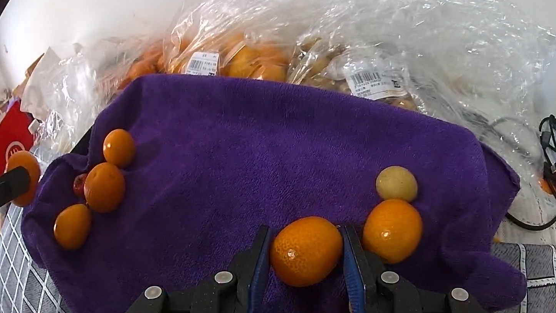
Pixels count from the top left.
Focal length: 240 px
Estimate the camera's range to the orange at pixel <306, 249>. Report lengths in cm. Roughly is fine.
10
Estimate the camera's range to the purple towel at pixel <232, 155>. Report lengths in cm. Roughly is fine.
17
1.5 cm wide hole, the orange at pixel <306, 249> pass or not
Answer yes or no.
no
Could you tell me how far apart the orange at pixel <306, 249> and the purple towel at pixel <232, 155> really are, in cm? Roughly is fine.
10
